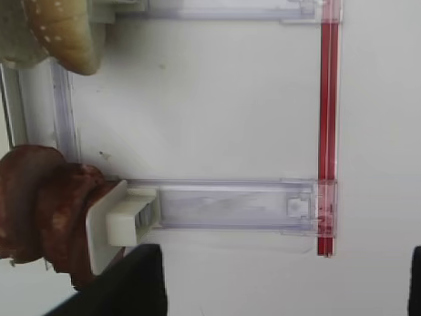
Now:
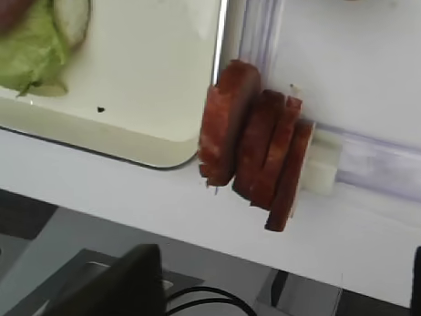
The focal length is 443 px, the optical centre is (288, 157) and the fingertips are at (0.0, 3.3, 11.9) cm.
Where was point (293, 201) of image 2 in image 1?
[90, 258]
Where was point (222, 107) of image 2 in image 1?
out of view
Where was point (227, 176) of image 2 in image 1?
[33, 251]
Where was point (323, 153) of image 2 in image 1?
[131, 206]
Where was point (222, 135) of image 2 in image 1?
[3, 216]
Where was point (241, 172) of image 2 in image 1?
[44, 245]
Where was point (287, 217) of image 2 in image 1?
[91, 274]
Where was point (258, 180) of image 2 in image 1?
[52, 248]
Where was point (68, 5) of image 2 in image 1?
out of view
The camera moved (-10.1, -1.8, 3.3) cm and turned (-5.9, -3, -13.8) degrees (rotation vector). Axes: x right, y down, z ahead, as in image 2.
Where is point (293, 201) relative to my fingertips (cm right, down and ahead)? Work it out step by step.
Same point in image 1: (90, 258)
Lens distortion: small
Without the rotation = (90, 258) rotated by (5.9, 3, 13.8) degrees = (107, 164)
Shift in x = 107 - 293 = -186 px
Pixels from centre = 107 - 288 = -181 px
Depth = (focal length × move right - pixels from centre × move ahead) / shift = (443 × (-10.1) - (-181) × 3.3) / (-186) = (-4474.3 - (-597.3)) / (-186) = -3877 / (-186) = 20.8 cm
Right of the camera = (x - centre x) × depth / focal length = (293 - 288) × 20.8 / 443 = 0.2 cm
Down from the camera = (y - centre y) × depth / focal length = (201 - 157) × 20.8 / 443 = 2.1 cm
From the fingertips = (right, down, depth) - fingertips = (0.2, 2.1, 20.8) - (0.0, 3.3, 11.9) = (0.2, -1.2, 8.9) cm
Would the fingertips close on that exact spot? no
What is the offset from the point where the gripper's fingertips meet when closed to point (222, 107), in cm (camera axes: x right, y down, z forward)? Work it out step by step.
Same point in image 1: out of view, so can't triangulate
Depth ≈ 19.5 cm
Right of the camera = (x - centre x) × depth / focal length = (222 - 288) × 19.5 / 443 = -2.9 cm
Down from the camera = (y - centre y) × depth / focal length = (107 - 157) × 19.5 / 443 = -2.2 cm
From the fingertips = (right, down, depth) - fingertips = (-2.9, -2.2, 19.5) - (0.0, 3.3, 11.9) = (-2.9, -5.5, 7.6) cm
Would the fingertips close on that exact spot? no
